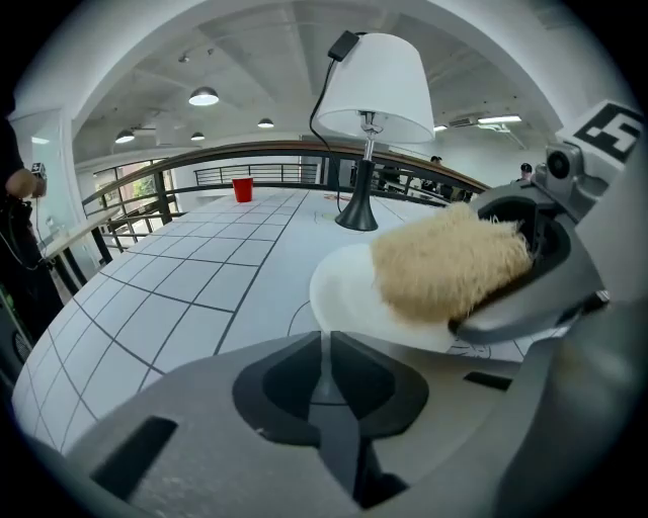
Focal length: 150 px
Estimate the camera's range to the scrubber at (444, 263). In feet, please.
Answer:
Approximately 0.2 ft.
Estimate the distance that separates the spot at (245, 134) and the scrubber at (444, 263). In feet, please.
Answer:
Approximately 21.4 ft.
Given the spot at (245, 134) and the spot at (241, 243), return the one closer to the camera.
Answer:
The spot at (241, 243).
Which has the larger depth value, the spot at (219, 195) or the spot at (323, 268)?
Answer:
The spot at (219, 195).
distance from the spot at (277, 174) to the spot at (241, 243), in feet?
Answer:
Approximately 20.0 ft.
Which is closer to the camera if you compare the spot at (441, 235) and the spot at (277, 174)?
Answer:
The spot at (441, 235).
What's the length of the vector from the spot at (193, 174) to the spot at (323, 268), in feet?
Answer:
Approximately 24.9 ft.
Say the depth of the spot at (193, 174). In feet, please.
Answer:
Approximately 15.0 ft.
